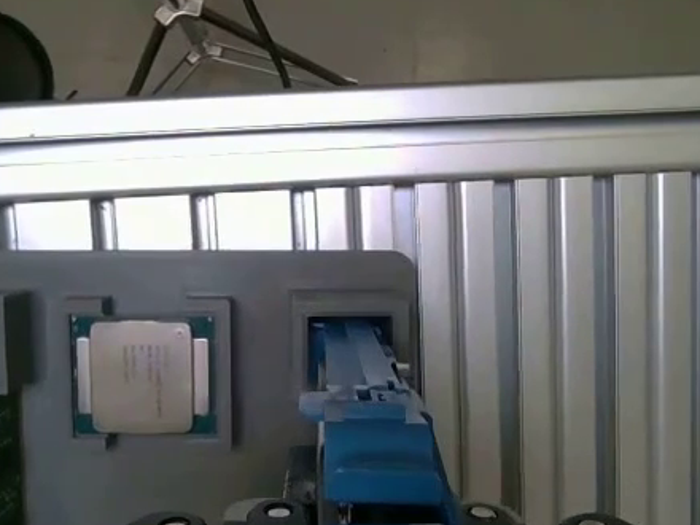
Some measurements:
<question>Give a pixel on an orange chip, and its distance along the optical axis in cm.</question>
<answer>Can't see any orange chip.</answer>
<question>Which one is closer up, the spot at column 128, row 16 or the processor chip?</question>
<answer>The processor chip.</answer>
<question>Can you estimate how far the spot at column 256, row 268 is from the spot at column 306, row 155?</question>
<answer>Approx. 4.9 cm.</answer>
